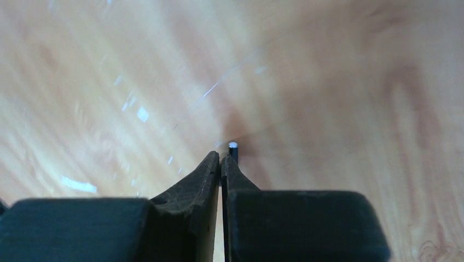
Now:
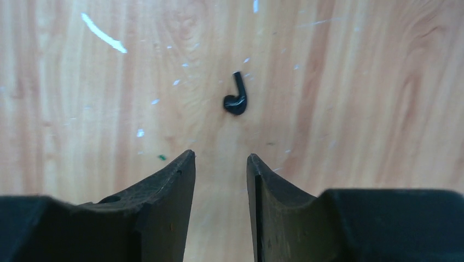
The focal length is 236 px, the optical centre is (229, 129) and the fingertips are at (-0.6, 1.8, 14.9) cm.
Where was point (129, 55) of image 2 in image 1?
[99, 189]
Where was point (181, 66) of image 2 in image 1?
[131, 185]
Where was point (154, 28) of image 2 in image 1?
[98, 167]
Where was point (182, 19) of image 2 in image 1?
[107, 154]
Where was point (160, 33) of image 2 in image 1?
[103, 168]
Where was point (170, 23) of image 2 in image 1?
[103, 159]
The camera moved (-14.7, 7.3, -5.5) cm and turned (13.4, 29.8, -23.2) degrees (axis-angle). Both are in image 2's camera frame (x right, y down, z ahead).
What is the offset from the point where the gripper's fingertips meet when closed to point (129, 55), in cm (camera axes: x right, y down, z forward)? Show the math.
In image 1: (99, 189)
Lens distortion: small
Corrected for the turn = (99, 189) rotated by (-13.4, -29.8, 23.2) degrees = (-239, 176)
Parallax in x = -239 − 129 = -368 px
Pixels from centre = -239 − 229 = -468 px
Depth = (focal length × move right − pixels from centre × move ahead) / parallax = (236 × (-14.7) − (-468) × (-5.5)) / (-368) = (-3469.2 − 2574) / (-368) = -6043.2 / (-368) = 16.4 cm
Right of the camera = (x − centre x) × depth / focal length = (129 − 229) × 16.4 / 236 = -6.9 cm
Down from the camera = (y − centre y) × depth / focal length = (55 − 129) × 16.4 / 236 = -5.1 cm
From the fingertips = (right, down, depth) − fingertips = (-6.9, -5.1, 16.4) − (-0.6, 1.8, 14.9) = (-6.3, -6.9, 1.5) cm
Would the fingertips close on that exact spot? no
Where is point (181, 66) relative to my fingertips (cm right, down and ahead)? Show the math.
In image 1: (131, 185)
Lens distortion: small
Corrected for the turn = (131, 185) rotated by (-13.4, -29.8, 23.2) degrees = (-143, 188)
Parallax in x = -143 − 181 = -324 px
Pixels from centre = -143 − 229 = -372 px
Depth = (focal length × move right − pixels from centre × move ahead) / parallax = (236 × (-14.7) − (-372) × (-5.5)) / (-324) = (-3469.2 − 2046) / (-324) = -5515.2 / (-324) = 17.0 cm
Right of the camera = (x − centre x) × depth / focal length = (181 − 229) × 17.0 / 236 = -3.5 cm
Down from the camera = (y − centre y) × depth / focal length = (66 − 129) × 17.0 / 236 = -4.5 cm
From the fingertips = (right, down, depth) − fingertips = (-3.5, -4.5, 17.0) − (-0.6, 1.8, 14.9) = (-2.9, -6.3, 2.1) cm
Would the fingertips close on that exact spot? no
